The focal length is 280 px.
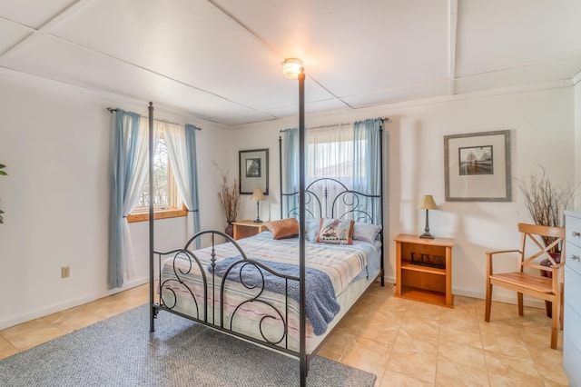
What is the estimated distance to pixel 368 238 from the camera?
134 inches

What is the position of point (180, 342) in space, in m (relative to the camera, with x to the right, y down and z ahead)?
(-0.93, 1.25, 2.36)

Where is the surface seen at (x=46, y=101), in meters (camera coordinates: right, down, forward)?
(-2.48, -0.94, 2.87)

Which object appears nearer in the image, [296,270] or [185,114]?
[296,270]

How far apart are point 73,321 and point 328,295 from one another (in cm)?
255

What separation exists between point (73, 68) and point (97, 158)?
1.05 metres

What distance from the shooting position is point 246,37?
2.05 meters

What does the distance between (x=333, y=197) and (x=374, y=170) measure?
0.71 m

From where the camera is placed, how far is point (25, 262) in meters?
2.75

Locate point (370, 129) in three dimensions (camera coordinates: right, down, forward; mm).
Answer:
(1073, -855, 3758)

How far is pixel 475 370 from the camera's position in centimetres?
203

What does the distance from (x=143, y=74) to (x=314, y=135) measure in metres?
2.35

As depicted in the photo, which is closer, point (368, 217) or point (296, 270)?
point (296, 270)

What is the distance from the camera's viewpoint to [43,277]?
2.87 m

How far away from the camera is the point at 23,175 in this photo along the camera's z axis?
8.96 feet

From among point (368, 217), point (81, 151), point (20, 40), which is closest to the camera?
point (20, 40)

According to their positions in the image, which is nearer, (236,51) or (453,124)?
(236,51)

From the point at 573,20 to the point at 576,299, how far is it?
1779mm

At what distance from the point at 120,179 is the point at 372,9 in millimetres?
3199

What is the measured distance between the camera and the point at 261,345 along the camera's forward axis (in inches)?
77.6

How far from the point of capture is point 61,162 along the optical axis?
2980 millimetres

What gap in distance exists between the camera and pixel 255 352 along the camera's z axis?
2234mm

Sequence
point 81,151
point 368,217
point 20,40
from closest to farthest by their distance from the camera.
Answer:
1. point 20,40
2. point 81,151
3. point 368,217
